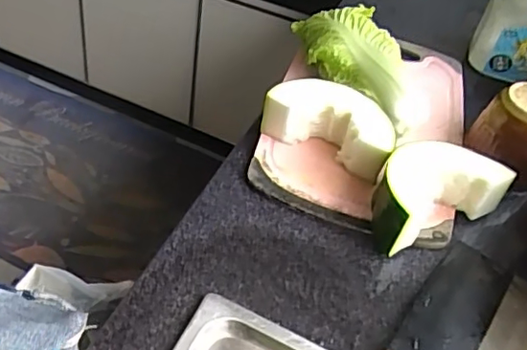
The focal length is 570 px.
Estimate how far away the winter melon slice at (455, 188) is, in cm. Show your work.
Edges: (374, 235), (516, 174)
True size ≈ 16.8 cm
Size in pixels = √((516 − 374)² + (235 − 174)²) = 155 px
Distance = focal length × true size / size in pixels = 570 × 16.8 / 155 = 61.8 cm
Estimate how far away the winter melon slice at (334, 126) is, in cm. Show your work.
Edges: (266, 93), (393, 149)
True size ≈ 16.8 cm
Size in pixels = √((393 − 266)² + (149 − 93)²) = 139 px
Distance = focal length × true size / size in pixels = 570 × 16.8 / 139 = 68.9 cm
